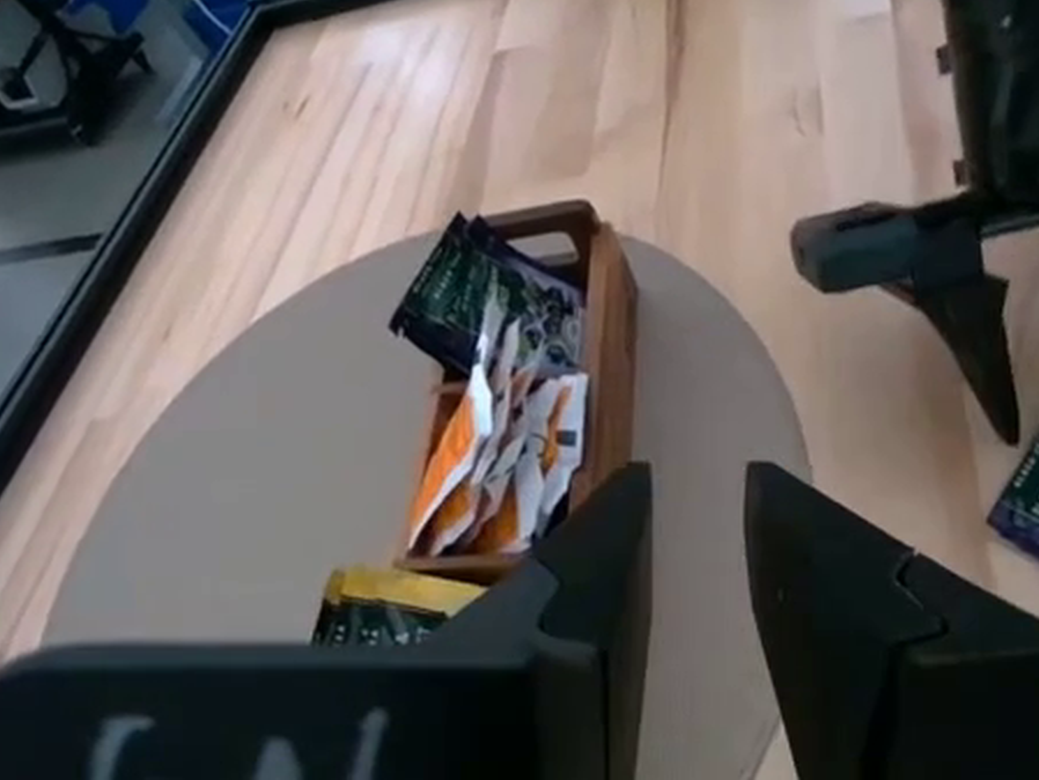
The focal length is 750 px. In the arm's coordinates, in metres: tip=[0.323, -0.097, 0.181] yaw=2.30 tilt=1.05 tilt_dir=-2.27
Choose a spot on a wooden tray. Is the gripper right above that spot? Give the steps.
Wooden tray: pixel (607, 315)
Going straight down, the gripper lands at: (797, 766)
Gap right in the picture ≈ -0.055 m
Gap up in the picture ≈ 0.168 m
Picture right, in the arm's axes = (cos(yaw), sin(yaw)) = (cos(2.30), sin(2.30)) = (-0.666, 0.746)
Picture up, in the arm's axes = (-sin(yaw), cos(yaw)) = (-0.746, -0.666)
Move = gap right × picture right + gap up × picture up = -0.055 × (-0.666, 0.746) + 0.168 × (-0.746, -0.666) = (-0.089, -0.153) m
New position = tip + move = (0.323, -0.097) + (-0.089, -0.153) = (0.234, -0.250) m
Distance to move = √((-0.089)² + (-0.153)²) = 0.177 m
Lined up (within 0.02 m)? 0.177 ≥ 0.02, so no
